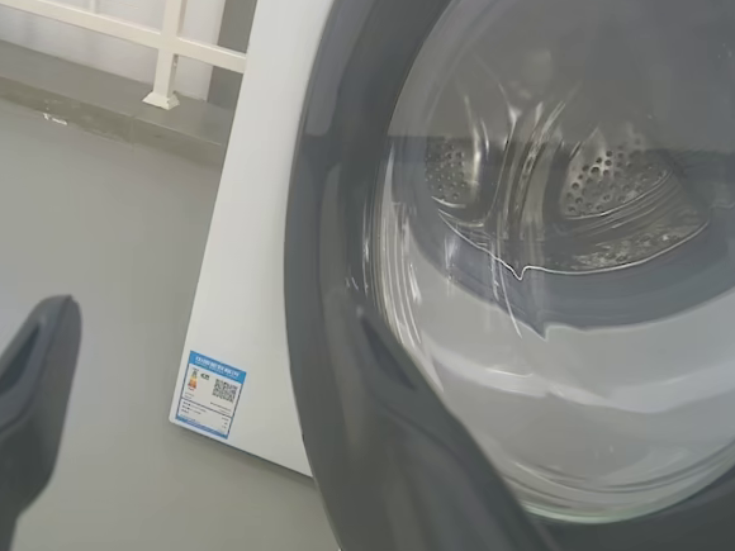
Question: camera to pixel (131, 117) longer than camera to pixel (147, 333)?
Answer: yes

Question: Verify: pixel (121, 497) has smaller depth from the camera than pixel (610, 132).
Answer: no

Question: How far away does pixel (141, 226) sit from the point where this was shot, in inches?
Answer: approx. 42.0 inches

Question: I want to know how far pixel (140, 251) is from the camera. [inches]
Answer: approx. 40.0 inches

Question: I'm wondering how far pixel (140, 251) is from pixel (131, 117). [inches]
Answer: approx. 15.4 inches

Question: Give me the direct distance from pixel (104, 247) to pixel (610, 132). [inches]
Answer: approx. 30.4 inches

